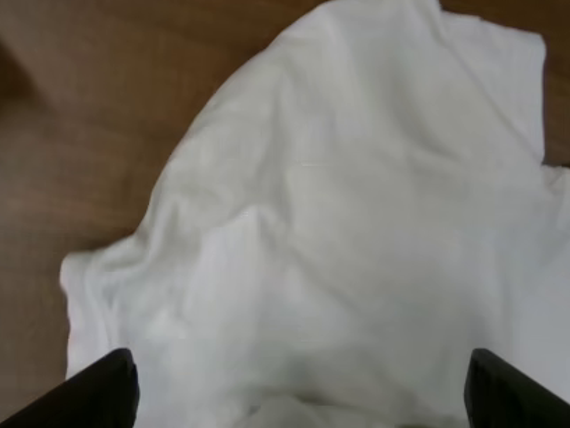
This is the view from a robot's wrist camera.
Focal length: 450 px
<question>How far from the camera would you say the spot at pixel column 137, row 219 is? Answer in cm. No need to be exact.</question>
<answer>about 21 cm</answer>
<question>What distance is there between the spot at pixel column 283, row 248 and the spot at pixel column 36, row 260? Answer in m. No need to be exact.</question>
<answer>about 0.11 m</answer>
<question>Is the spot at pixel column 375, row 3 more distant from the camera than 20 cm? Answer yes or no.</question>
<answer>yes</answer>
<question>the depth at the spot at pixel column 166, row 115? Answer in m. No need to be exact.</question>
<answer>about 0.22 m</answer>
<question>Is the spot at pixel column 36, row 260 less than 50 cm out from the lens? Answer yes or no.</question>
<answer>yes</answer>
